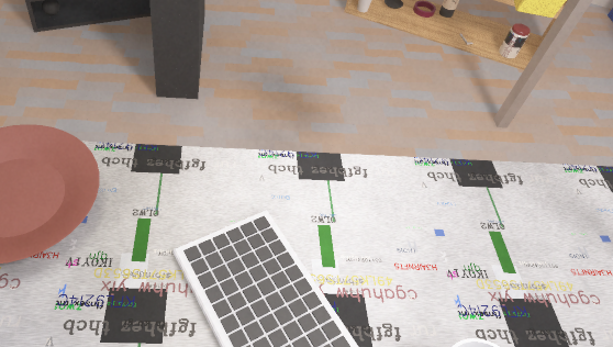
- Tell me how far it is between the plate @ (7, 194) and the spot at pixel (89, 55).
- 4.5 ft
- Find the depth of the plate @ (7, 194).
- 2.0 ft
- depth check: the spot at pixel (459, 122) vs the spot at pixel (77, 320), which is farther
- the spot at pixel (459, 122)
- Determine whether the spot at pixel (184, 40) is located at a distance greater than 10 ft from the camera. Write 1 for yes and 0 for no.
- 0
